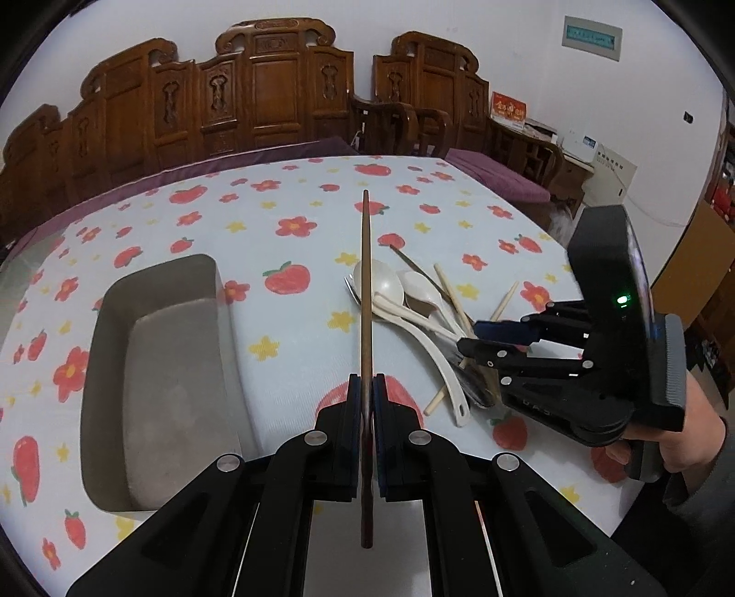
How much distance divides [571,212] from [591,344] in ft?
5.99

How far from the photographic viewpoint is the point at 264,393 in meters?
0.20

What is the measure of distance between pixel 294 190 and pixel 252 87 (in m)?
0.90

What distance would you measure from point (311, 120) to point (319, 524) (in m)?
1.31

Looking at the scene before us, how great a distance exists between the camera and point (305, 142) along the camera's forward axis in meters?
1.05

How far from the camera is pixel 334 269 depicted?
305 mm

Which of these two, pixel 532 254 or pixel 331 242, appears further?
pixel 532 254

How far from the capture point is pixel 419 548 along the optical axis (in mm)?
133

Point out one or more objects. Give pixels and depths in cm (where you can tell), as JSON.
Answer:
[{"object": "strawberry-and-flower print tablecloth", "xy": [285, 207], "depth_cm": 39.7}, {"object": "dark brown wooden chopstick", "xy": [365, 276]}]

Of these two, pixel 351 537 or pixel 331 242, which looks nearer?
pixel 351 537

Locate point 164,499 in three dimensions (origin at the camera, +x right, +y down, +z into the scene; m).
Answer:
(-0.142, 0.131, 0.125)

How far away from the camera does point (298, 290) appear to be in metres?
0.28

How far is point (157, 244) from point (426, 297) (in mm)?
372

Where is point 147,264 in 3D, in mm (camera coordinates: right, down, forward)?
(-290, -64, 286)

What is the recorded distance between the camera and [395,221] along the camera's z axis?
0.39 m

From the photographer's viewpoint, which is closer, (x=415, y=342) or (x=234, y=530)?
(x=234, y=530)

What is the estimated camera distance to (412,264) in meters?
0.32

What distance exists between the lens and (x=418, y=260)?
333mm
